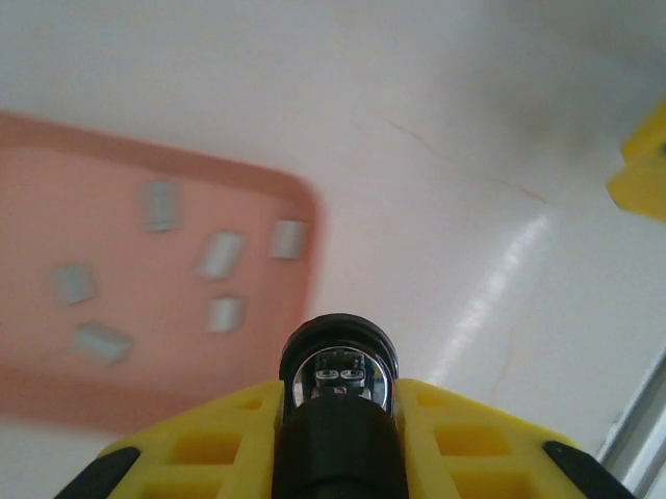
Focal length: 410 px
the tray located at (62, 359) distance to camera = 21.6 cm
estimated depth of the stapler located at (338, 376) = 8.9 cm
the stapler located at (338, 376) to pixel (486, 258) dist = 17.4 cm
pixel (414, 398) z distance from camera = 8.0 cm
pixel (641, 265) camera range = 24.5 cm
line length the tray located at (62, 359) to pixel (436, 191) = 22.4 cm
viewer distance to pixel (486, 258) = 23.7 cm
